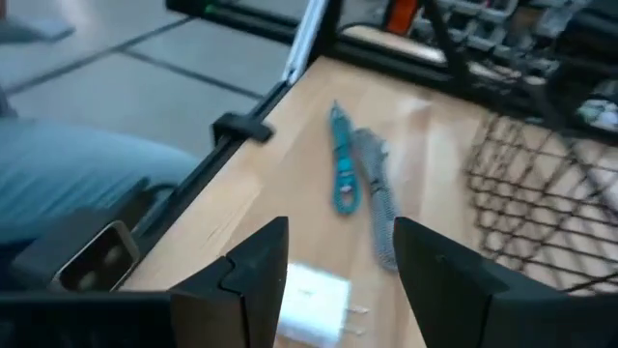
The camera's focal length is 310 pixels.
[INFO] point-to-point distance the block @ (314, 302)–the point at (500, 306) (inches): 5.5
[INFO] point-to-point distance the point at (443, 171)–the point at (87, 15) (inches): 117.1
[INFO] point-to-point distance the point at (298, 132)–the point at (301, 117) (inches): 1.2
[INFO] point-to-point distance the point at (167, 53)–the point at (66, 207) (inches): 76.8
[INFO] nearer to lens (the point at (443, 171) / the point at (167, 53)): point at (443, 171)
[INFO] depth at the block @ (314, 302) (inches): 7.1
